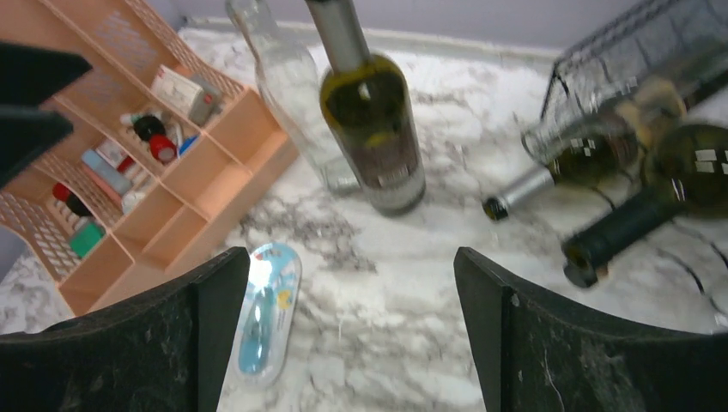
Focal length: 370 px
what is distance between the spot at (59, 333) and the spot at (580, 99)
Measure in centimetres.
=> 34.8
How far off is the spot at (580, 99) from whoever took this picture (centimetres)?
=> 30.2
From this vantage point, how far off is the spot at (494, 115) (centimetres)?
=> 48.0
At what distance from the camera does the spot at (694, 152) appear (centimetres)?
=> 24.2
